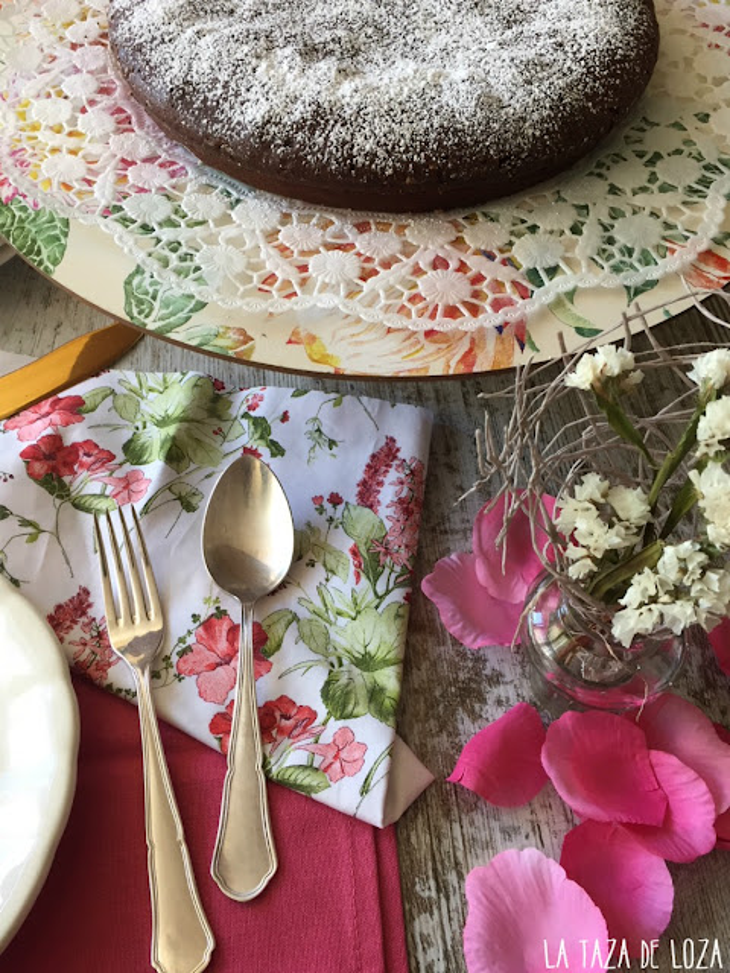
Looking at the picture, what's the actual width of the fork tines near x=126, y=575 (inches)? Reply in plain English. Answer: roughly 0.8 inches
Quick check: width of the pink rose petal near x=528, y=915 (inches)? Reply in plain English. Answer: Probably around 1.9 inches.
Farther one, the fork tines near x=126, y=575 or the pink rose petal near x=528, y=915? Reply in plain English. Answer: Farther: the fork tines
